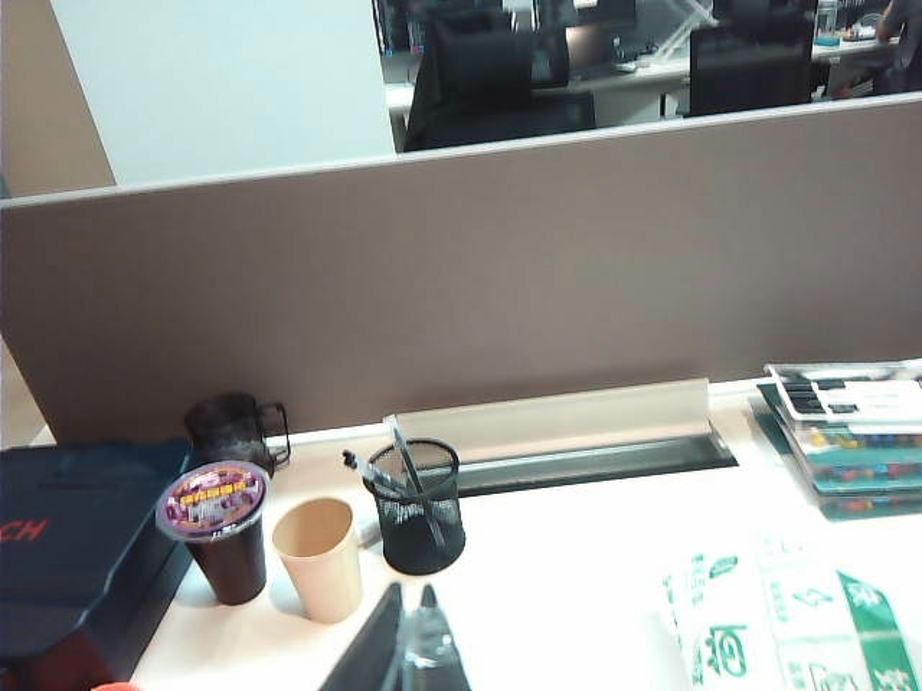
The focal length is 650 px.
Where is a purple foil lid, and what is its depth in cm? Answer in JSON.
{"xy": [219, 530], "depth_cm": 54.8}
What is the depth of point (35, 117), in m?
1.72
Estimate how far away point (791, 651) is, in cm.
36.7
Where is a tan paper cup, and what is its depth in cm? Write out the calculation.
Pixel: (319, 559)
Endpoints: (300, 503), (352, 612)
Apparent size = sqrt((352 - 300)^2 + (612 - 503)^2) = 121 px
Actual size: about 10.8 cm
Depth = focal length * actual size / apparent size = 650 * 10.8 / 121 = 58.0 cm
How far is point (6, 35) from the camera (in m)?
1.62
